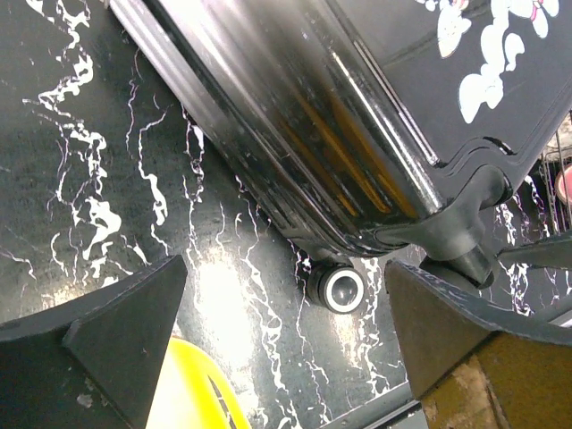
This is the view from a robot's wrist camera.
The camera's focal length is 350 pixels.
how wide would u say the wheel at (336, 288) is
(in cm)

6.5

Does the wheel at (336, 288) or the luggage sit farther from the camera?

wheel

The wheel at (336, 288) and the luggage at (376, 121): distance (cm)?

22.9

